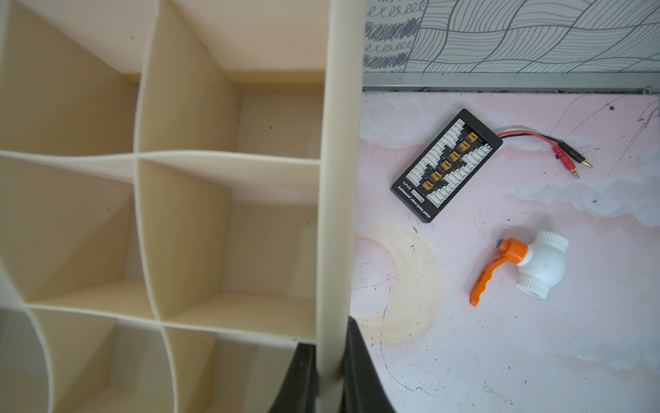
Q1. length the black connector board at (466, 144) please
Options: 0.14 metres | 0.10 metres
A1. 0.14 metres

